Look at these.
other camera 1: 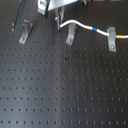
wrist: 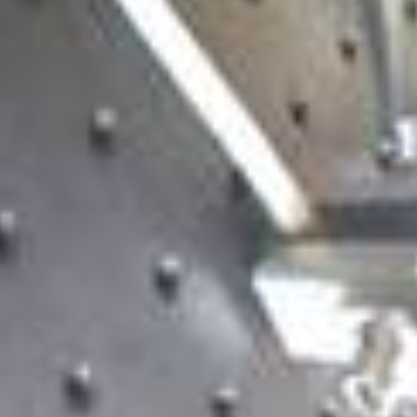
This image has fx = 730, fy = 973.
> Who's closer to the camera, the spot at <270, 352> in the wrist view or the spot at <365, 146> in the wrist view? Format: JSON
{"result": "spot at <270, 352> in the wrist view"}
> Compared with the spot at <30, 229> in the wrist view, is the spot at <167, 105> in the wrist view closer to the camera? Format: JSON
{"result": false}
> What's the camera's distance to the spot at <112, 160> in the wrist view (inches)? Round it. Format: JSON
{"result_in": 5}
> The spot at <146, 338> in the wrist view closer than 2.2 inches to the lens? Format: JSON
{"result": false}
